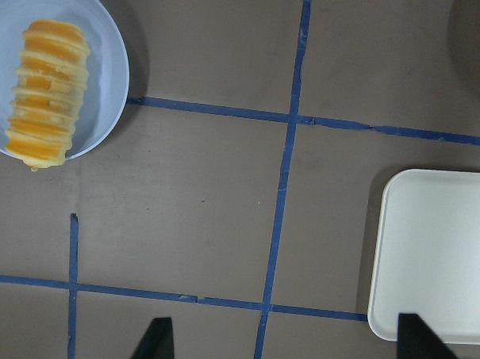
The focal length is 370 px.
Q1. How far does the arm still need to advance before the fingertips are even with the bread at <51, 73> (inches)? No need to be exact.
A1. About 9 in

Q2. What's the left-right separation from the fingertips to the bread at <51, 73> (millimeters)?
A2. 218 mm to the left

